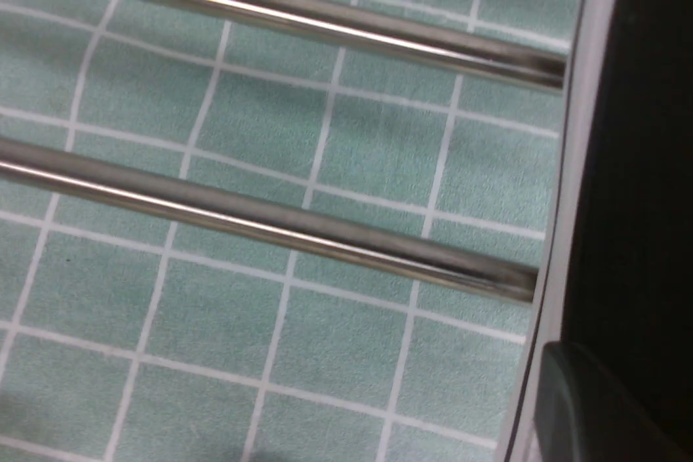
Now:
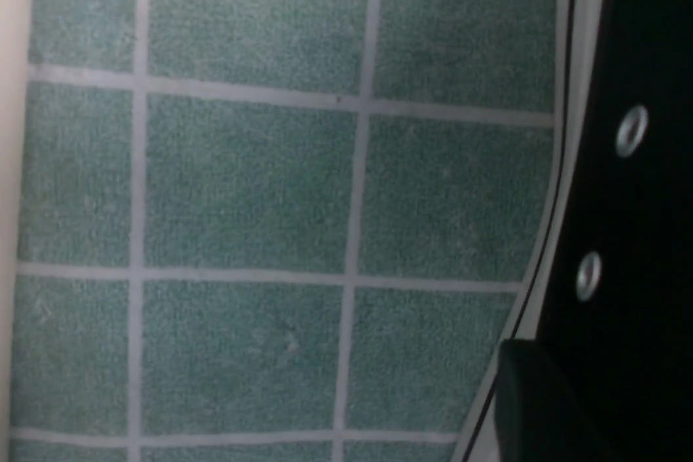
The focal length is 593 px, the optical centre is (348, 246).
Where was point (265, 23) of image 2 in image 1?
out of view
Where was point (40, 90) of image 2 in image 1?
out of view
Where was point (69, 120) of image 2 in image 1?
out of view
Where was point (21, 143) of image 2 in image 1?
out of view
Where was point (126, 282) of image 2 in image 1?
out of view
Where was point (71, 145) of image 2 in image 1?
out of view
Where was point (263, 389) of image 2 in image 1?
out of view
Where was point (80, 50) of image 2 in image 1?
out of view
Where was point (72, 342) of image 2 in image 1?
out of view
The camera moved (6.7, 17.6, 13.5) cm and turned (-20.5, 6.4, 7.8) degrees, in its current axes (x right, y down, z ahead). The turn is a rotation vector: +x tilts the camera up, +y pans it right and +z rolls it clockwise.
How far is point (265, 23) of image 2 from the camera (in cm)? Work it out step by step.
In image 1: out of view, so can't triangulate
Estimated depth: about 12.7 cm
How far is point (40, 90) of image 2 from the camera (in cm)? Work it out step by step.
In image 1: out of view, so can't triangulate
Estimated depth: about 12.4 cm
